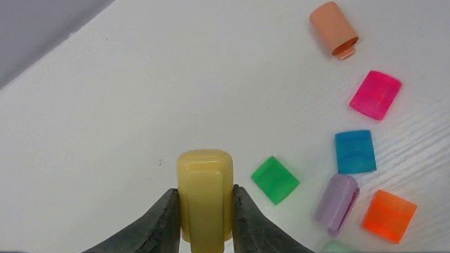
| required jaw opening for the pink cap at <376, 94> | 1 in. |
